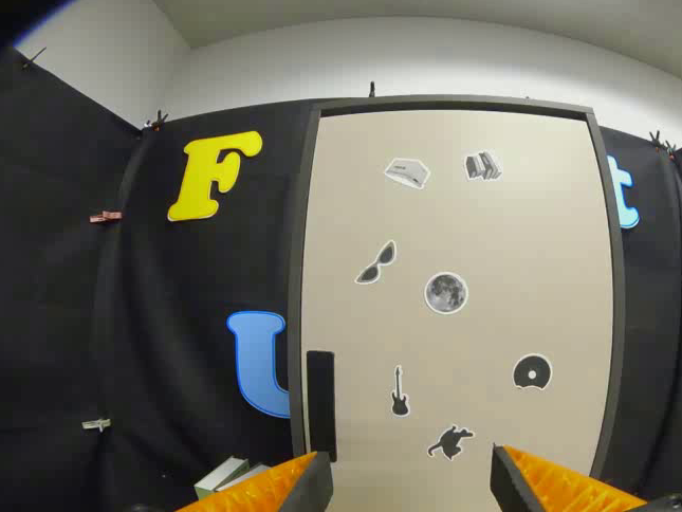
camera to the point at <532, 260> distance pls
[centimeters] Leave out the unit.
30.7
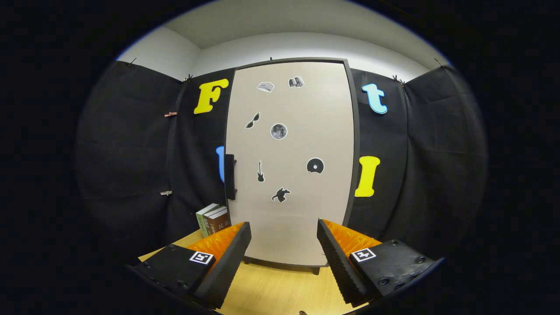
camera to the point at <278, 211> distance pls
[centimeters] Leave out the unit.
34.2
